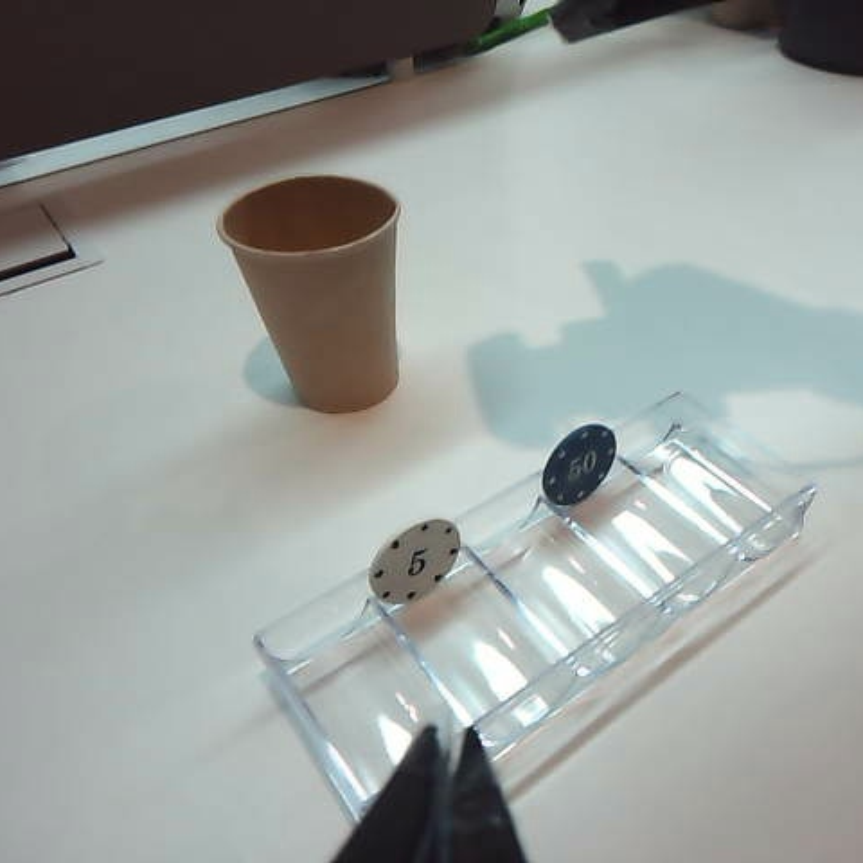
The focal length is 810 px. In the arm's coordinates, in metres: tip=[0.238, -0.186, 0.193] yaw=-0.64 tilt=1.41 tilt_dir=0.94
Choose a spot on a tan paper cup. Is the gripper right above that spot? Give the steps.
Tan paper cup: at (315, 290)
Spot straight below the gripper: below the image
Error right in the image ≈ -0.087 m
Error up in the image ≈ 0.252 m
Image right, in the arm's axes = (cos(yaw), sin(yaw)) = (cos(-0.64), sin(-0.64)) = (0.802, -0.597)
Image up, in the arm's axes = (-sin(yaw), cos(yaw)) = (0.597, 0.802)
Move = error right * image right + error up * image up = -0.087 * (0.802, -0.597) + 0.252 * (0.597, 0.802) = (0.081, 0.254) m
Target = tip + move = (0.238, -0.186) + (0.081, 0.254) = (0.319, 0.068) m
Length of the move = sqrt(0.081^2 + 0.254^2) = 0.267 m
Lined up (within 0.02 m)? 0.267 >= 0.02, so no
